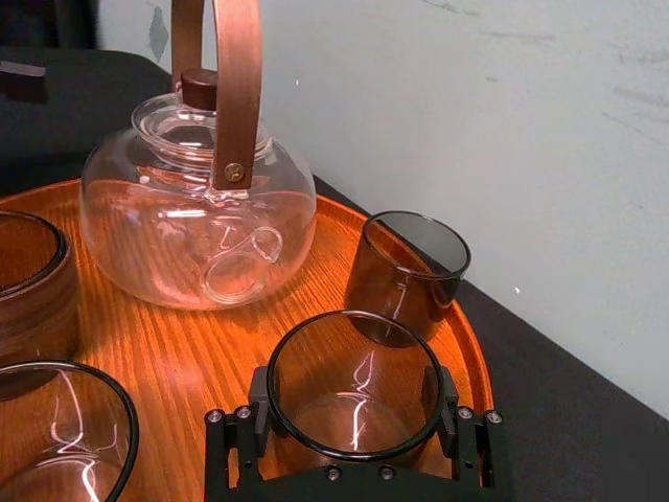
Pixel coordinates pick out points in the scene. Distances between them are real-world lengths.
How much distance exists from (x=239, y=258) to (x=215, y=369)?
0.061 m

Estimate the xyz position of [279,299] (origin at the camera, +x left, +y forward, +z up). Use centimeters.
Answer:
(3.8, 27.3, -2.8)

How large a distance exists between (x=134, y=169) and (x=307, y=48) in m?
0.260

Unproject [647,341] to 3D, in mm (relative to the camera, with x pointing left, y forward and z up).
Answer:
(-198, 260, -54)

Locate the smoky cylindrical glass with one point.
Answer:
(354, 357)

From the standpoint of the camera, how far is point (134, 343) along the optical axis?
22.3 cm

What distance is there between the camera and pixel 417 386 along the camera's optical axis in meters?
0.178

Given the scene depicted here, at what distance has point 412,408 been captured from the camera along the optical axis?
18.1 centimetres

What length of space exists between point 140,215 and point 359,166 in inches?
9.18

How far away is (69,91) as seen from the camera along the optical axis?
0.502 metres

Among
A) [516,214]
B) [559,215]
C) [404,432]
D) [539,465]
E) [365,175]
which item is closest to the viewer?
[404,432]

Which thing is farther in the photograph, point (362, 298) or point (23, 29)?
point (23, 29)

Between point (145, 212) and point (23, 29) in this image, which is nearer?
point (145, 212)

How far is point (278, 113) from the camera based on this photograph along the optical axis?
47.3 centimetres

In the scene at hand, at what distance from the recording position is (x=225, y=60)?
176 mm

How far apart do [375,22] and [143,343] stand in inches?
12.05

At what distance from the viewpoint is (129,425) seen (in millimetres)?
130

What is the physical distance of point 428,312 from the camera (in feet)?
0.798
